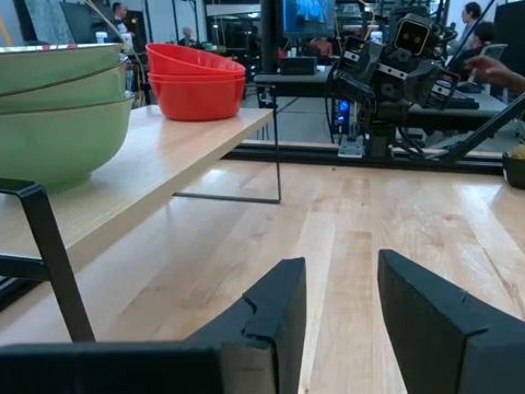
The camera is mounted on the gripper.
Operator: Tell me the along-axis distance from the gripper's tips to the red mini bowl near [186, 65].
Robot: 318 mm.
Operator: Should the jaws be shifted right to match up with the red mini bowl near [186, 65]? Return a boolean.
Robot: False
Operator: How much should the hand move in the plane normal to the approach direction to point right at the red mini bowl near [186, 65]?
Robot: Left by 141 mm, up by 63 mm.
